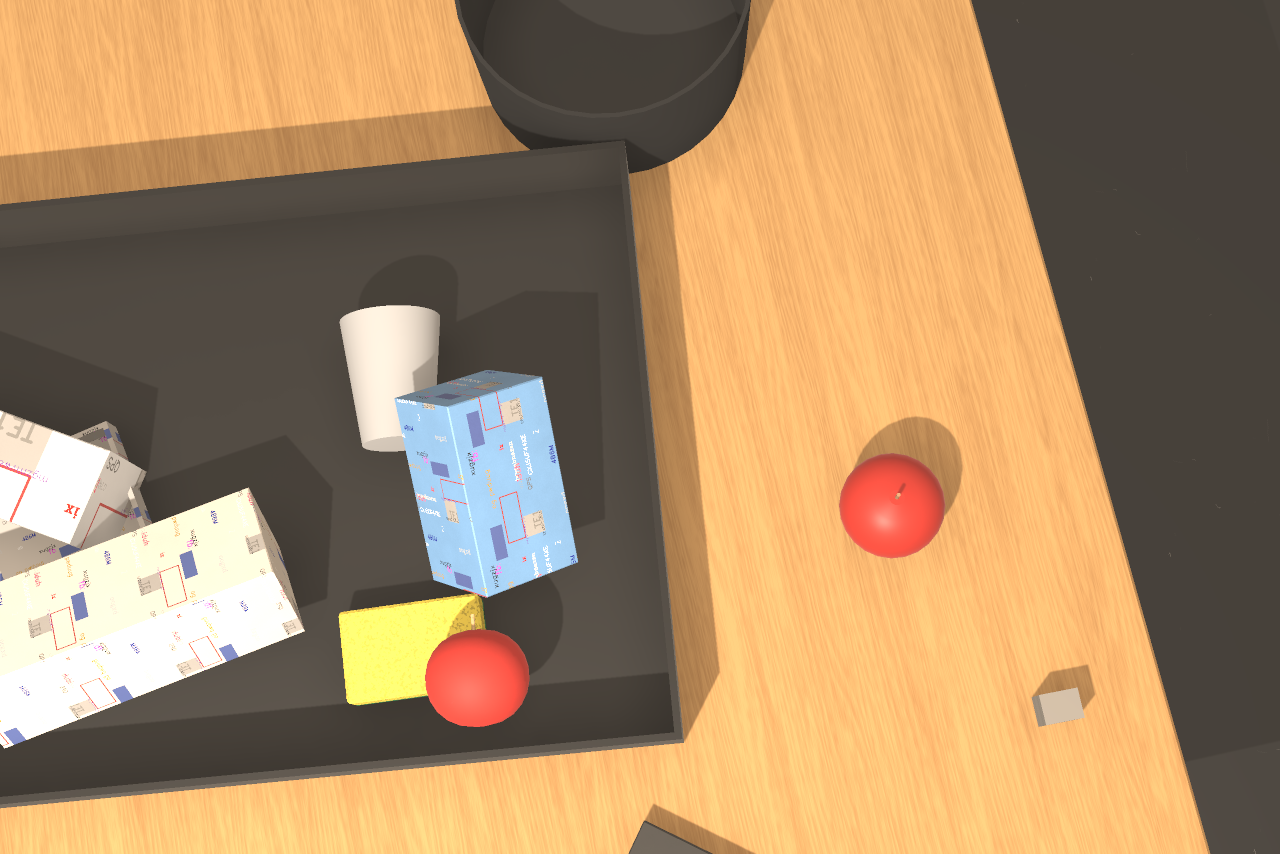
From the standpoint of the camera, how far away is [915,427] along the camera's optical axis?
1201 millimetres

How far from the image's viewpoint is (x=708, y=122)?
1.227m

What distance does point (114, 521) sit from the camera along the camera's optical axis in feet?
3.884

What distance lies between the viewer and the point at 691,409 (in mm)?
1210

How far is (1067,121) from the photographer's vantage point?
2.237m

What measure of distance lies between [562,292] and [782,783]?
0.371m

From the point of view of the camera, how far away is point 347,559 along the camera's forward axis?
3.919ft

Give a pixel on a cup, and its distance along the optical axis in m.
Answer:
[388,366], 1.156 m

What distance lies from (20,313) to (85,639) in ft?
0.934

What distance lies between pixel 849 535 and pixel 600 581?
17.2 centimetres

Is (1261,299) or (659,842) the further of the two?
(1261,299)

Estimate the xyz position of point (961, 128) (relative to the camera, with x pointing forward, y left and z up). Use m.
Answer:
(1.245, -0.230, 0.214)

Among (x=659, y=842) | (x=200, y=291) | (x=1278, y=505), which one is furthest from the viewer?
(x=1278, y=505)

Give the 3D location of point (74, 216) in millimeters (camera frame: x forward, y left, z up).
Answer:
(1205, 392, 146)

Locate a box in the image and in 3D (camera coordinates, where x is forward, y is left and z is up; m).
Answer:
[487,481], at (1.089, 0.096, -0.034)

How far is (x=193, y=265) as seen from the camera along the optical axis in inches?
48.96

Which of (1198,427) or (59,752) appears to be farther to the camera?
(1198,427)

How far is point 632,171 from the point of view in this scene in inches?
49.00

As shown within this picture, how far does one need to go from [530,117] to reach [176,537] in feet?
1.192
